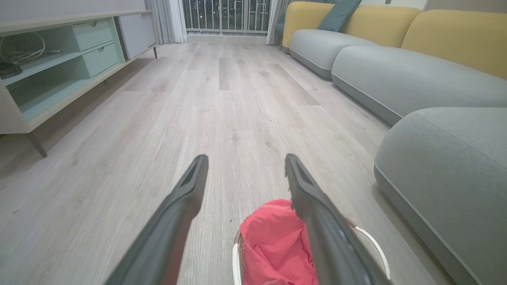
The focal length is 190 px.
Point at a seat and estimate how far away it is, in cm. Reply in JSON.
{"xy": [443, 158], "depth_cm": 47.7}
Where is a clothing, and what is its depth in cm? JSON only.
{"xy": [273, 243], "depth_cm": 47.6}
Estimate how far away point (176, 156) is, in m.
0.887
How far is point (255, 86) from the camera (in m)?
1.727
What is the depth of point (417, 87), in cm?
97.9
